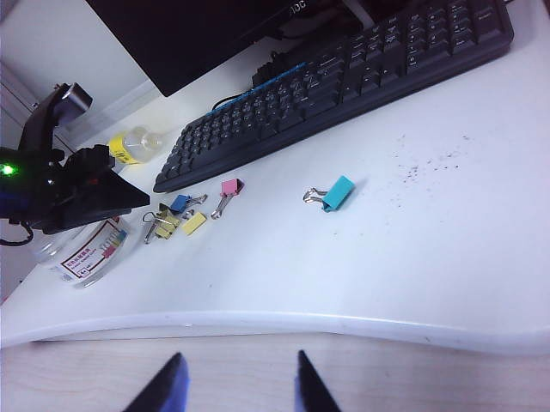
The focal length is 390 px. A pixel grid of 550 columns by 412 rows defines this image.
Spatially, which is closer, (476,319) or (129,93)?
(476,319)

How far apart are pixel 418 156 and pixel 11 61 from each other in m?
0.90

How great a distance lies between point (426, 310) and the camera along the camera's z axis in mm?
190

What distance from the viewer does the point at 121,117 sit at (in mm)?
830

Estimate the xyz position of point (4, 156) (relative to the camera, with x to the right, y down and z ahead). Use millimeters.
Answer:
(-221, -39, 314)

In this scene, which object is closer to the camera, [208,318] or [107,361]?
[208,318]

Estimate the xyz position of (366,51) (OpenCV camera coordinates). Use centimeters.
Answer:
(9.0, -16.0, 40.7)

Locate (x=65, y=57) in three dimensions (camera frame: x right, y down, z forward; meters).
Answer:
(-0.424, -0.291, 0.777)

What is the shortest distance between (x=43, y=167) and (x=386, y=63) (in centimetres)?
31.9

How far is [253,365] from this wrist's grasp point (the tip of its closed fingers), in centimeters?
22.5

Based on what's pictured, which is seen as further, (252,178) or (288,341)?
(252,178)

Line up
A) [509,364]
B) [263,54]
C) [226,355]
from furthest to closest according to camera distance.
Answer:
[263,54]
[226,355]
[509,364]

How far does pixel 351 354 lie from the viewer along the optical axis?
0.851ft

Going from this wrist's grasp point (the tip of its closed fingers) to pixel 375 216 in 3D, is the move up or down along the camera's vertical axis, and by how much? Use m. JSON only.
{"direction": "up", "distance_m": 0.029}

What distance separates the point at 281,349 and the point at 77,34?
0.71m

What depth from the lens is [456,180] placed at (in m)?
0.24

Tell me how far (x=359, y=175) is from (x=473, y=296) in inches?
5.56

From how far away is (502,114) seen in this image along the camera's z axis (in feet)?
0.85

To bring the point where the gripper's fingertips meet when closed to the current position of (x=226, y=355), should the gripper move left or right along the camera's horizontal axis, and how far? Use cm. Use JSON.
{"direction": "left", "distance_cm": 3.6}

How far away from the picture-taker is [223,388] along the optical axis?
0.30m

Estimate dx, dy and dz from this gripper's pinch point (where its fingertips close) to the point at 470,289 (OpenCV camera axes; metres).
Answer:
(0.098, 0.003, 0.089)

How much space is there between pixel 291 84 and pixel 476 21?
0.675 feet

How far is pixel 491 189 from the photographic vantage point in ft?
0.72

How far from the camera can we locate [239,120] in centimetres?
49.2

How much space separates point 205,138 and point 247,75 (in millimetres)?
195

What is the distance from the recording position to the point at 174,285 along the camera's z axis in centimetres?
34.5

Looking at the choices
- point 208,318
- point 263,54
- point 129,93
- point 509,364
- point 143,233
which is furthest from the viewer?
point 129,93
